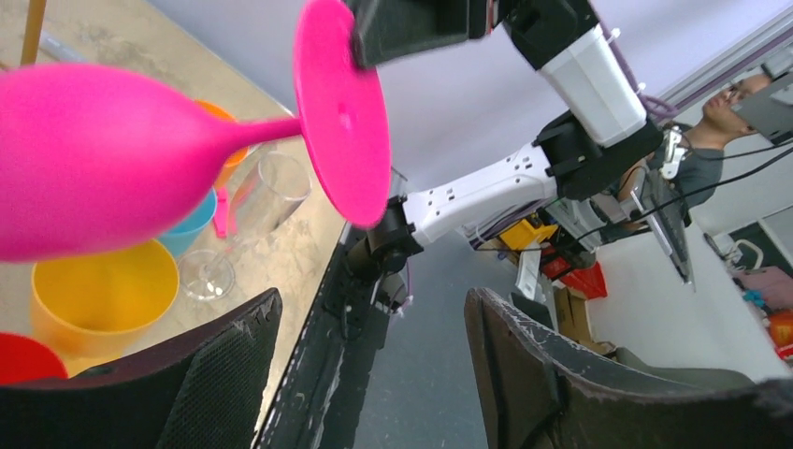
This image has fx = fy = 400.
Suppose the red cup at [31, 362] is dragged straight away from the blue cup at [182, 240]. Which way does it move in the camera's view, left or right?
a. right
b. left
b.
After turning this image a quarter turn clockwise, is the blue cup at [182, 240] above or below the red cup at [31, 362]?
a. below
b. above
a.
